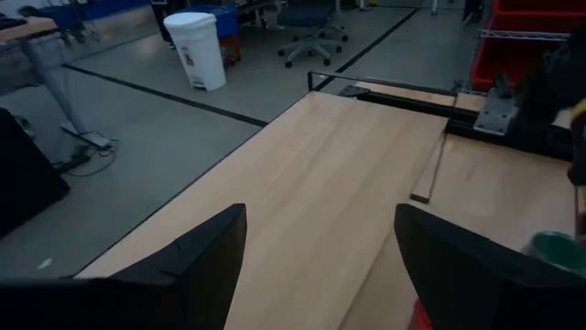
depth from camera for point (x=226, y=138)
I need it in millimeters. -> Point (x=226, y=138) sits about 2069 millimeters away.
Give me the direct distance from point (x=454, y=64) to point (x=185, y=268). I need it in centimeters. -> Close to 311.5 centimeters.
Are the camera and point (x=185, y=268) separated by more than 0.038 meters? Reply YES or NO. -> YES
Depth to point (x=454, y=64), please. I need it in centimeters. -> It's about 264.7 centimeters away.
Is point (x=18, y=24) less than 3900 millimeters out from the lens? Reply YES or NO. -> YES
